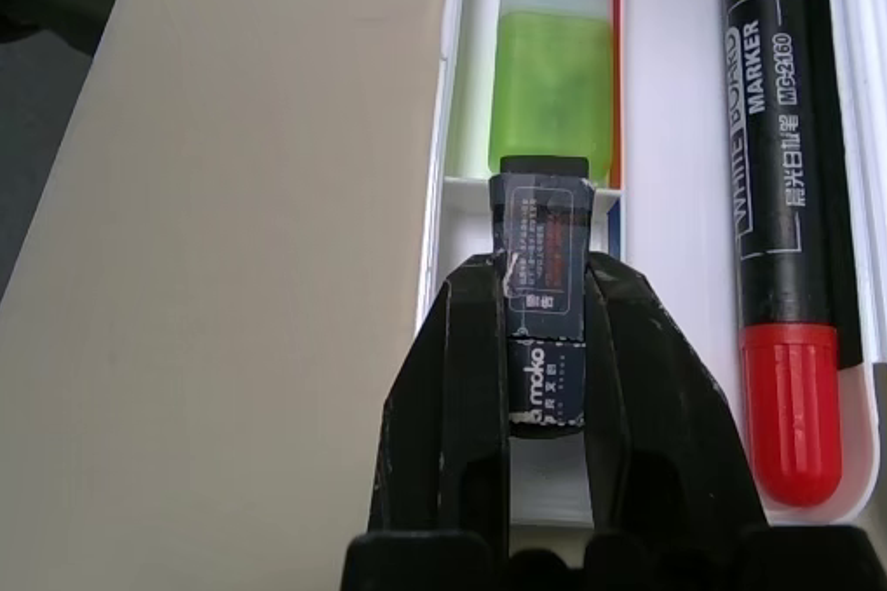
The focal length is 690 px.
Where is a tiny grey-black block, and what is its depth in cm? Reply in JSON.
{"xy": [542, 326], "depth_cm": 10.3}
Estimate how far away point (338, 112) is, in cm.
15.3
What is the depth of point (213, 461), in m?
0.130
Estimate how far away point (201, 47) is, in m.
0.156
